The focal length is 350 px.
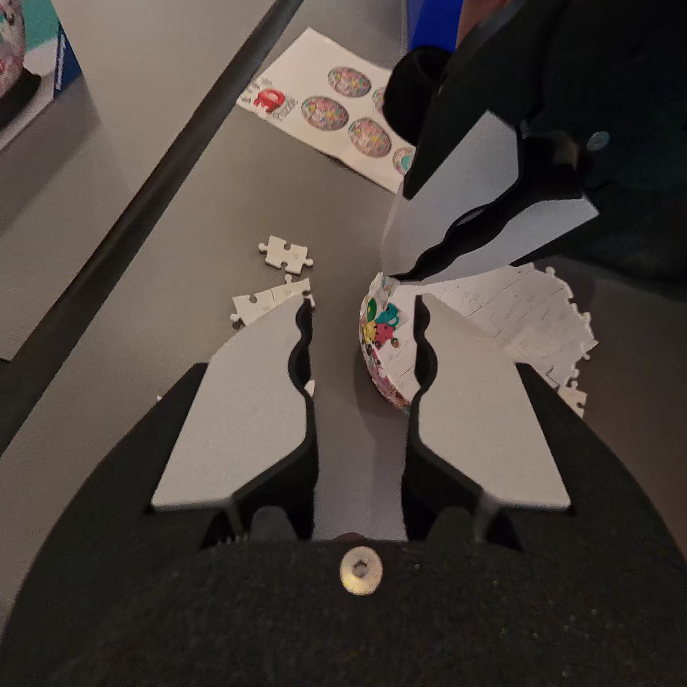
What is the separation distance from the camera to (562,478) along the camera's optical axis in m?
0.064

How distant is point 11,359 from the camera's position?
221 mm

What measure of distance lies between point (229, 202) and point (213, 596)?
28.5cm

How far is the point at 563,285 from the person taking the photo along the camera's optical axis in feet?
0.681

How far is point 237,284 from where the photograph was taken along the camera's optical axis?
0.868ft

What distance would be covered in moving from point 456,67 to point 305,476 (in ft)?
0.376

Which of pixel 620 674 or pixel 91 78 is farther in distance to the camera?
pixel 91 78

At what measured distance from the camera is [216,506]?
0.064 m

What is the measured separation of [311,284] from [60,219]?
0.573ft

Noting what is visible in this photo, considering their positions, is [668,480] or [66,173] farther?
[668,480]

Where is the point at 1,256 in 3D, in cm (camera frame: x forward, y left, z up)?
(23.7, 21.4, 5.6)

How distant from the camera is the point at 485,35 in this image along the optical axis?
86 mm

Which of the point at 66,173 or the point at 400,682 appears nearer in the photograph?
the point at 400,682

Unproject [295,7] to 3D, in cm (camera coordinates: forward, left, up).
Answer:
(37.3, 5.1, 37.1)

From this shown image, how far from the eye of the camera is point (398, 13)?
0.412 meters

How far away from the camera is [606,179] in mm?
110

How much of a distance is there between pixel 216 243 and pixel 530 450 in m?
0.260
